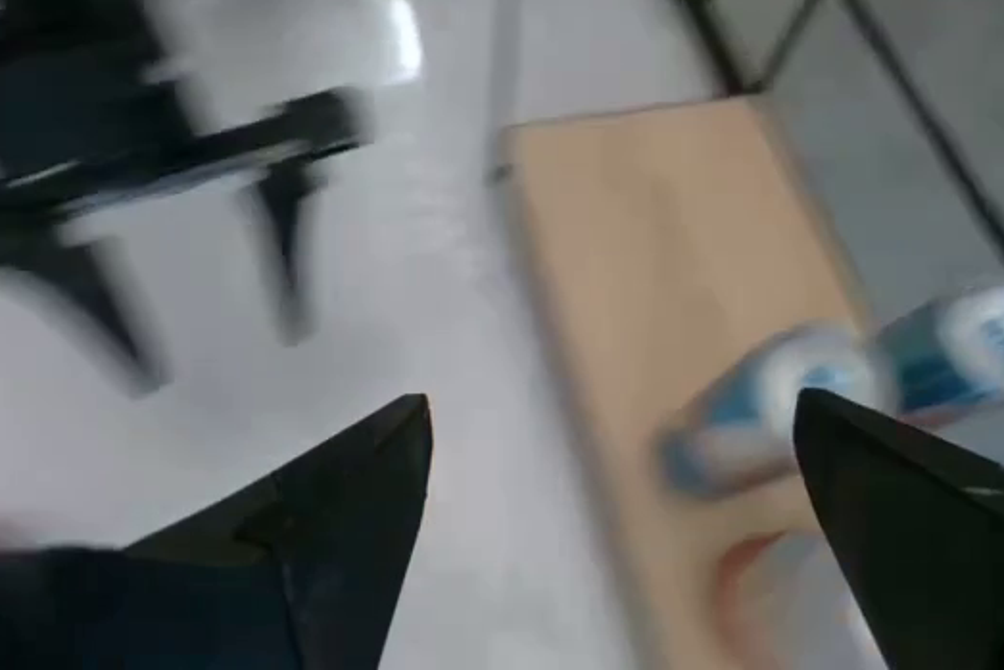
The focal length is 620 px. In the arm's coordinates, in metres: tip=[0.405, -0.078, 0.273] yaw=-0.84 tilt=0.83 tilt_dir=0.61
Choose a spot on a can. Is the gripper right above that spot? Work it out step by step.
Can: at (726, 440)
Where the gripper would land: (512, 566)
Gap right in the picture: about 0.086 m
Gap up in the picture: about 0.044 m
Picture right, in the arm's axes = (cos(yaw), sin(yaw)) = (cos(-0.84), sin(-0.84)) = (0.667, -0.745)
Picture up, in the arm's axes = (-sin(yaw), cos(yaw)) = (0.745, 0.667)
Move = gap right * picture right + gap up * picture up = 0.086 * (0.667, -0.745) + 0.044 * (0.745, 0.667) = (0.090, -0.035) m
Target = tip + move = (0.405, -0.078) + (0.090, -0.035) = (0.495, -0.113) m
Distance to move = sqrt(0.090^2 + (-0.035)^2) = 0.097 m
Lined up (within 0.02 m)? 0.097 >= 0.02, so no
